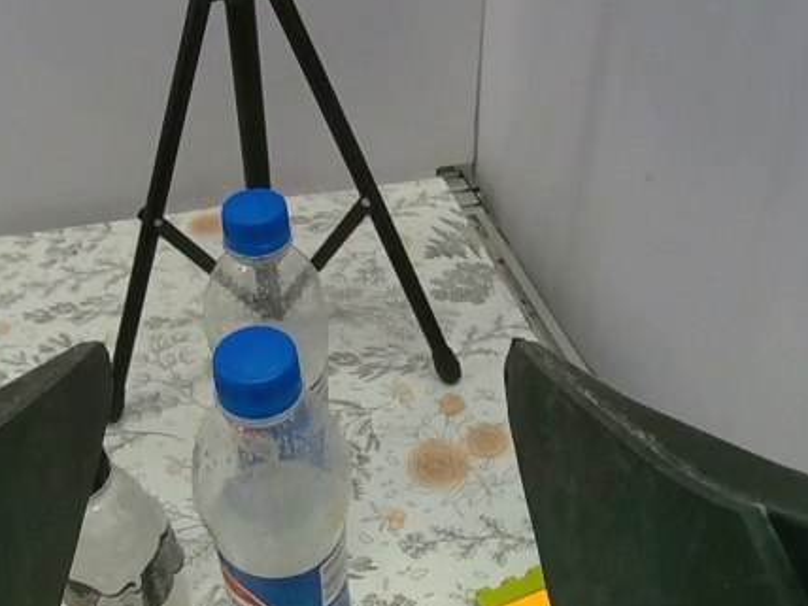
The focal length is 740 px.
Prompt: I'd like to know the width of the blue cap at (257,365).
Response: 2.9 centimeters

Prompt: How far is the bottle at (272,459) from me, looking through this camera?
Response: 26.5 centimeters

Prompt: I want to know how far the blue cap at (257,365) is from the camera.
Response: 25.2 centimeters

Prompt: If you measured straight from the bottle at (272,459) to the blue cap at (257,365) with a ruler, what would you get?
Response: 3.8 centimeters

